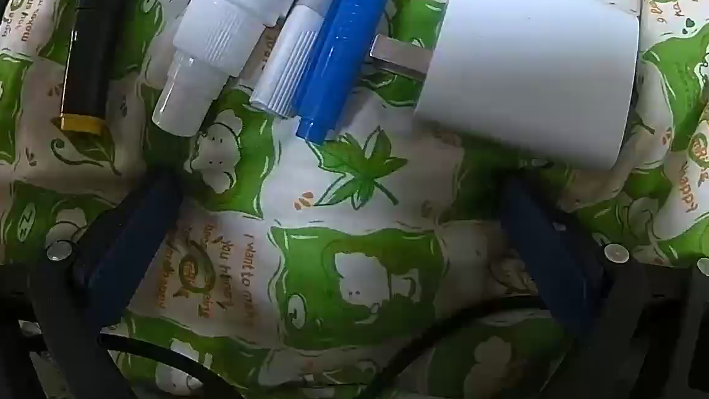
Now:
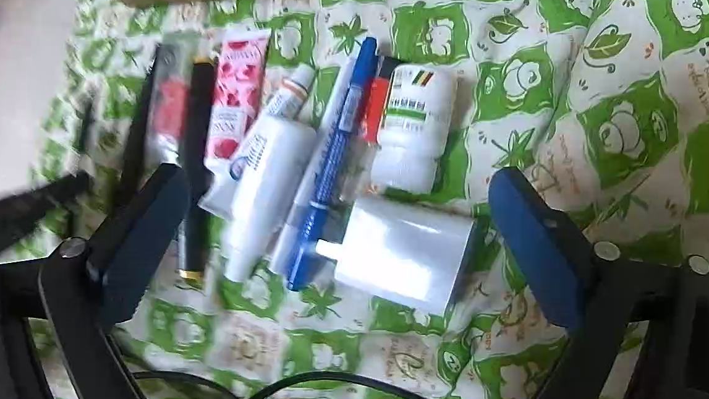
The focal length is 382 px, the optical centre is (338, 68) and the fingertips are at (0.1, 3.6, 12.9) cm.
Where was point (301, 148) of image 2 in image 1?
out of view
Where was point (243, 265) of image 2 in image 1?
[199, 90]
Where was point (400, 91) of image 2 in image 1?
out of view
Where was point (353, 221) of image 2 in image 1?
out of view
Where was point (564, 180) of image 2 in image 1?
out of view
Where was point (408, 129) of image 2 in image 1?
out of view
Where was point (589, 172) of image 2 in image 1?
out of view
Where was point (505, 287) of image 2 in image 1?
[669, 117]
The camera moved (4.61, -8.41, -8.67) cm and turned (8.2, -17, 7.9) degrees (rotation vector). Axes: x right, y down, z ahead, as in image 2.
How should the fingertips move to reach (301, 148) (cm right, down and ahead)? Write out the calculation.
Match in image 1: out of view, so can't triangulate
Depth by eye ~ 18.8 cm
Right of the camera = (x - centre x) * depth / focal length = (301 - 338) * 18.8 / 382 = -1.8 cm
Down from the camera = (y - centre y) * depth / focal length = (148 - 68) * 18.8 / 382 = 3.9 cm
From the fingertips = (right, down, depth) - fingertips = (-1.8, 3.9, 18.8) - (0.1, 3.6, 12.9) = (-1.9, 0.3, 5.9) cm
Is that point where the fingertips would close? no
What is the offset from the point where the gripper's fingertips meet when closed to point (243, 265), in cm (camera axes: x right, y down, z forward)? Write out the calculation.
Match in image 1: (199, 90)
Lens distortion: too large to triangulate
Depth by eye ~ 18.5 cm
Right of the camera ~ -5.2 cm
Down from the camera ~ 10.7 cm
From the fingertips = (right, down, depth) - fingertips = (-5.2, 10.7, 18.5) - (0.1, 3.6, 12.9) = (-5.3, 7.1, 5.6) cm
Is that point where the fingertips would close? no
